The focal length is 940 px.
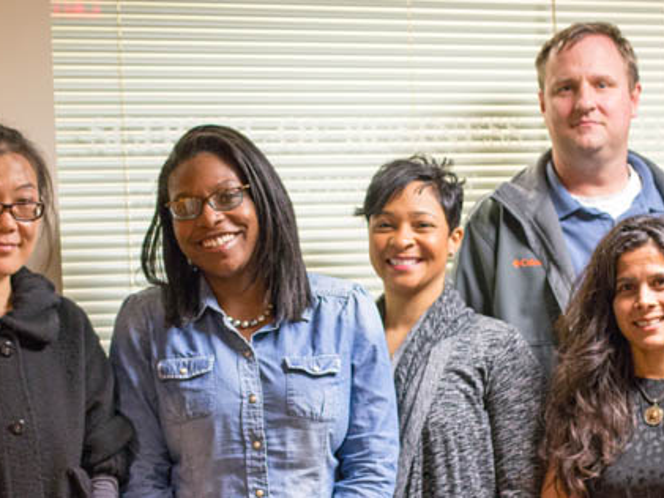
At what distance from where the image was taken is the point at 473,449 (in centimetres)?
220

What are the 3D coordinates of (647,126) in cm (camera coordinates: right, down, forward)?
(103, -40, 305)

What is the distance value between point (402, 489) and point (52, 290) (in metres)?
0.94

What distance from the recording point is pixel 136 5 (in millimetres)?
2794

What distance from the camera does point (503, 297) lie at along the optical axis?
8.34 ft

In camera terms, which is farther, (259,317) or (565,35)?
(565,35)

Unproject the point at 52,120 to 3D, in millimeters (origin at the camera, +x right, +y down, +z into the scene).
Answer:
(-728, -336, 2505)

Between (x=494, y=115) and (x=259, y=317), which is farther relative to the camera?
(x=494, y=115)

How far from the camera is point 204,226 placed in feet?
6.75

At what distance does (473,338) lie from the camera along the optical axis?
89.0 inches

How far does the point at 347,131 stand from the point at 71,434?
1.26m

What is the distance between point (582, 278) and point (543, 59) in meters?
0.68

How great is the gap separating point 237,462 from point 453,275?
0.93 m

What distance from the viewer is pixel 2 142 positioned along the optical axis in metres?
2.18

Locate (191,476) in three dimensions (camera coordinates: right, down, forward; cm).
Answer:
(-30, 50, 207)

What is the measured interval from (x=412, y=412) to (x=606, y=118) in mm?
998

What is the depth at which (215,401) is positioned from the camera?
6.75ft

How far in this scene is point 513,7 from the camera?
2979 millimetres

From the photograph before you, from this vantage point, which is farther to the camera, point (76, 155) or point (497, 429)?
point (76, 155)

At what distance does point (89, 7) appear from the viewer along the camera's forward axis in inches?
109

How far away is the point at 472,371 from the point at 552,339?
417mm
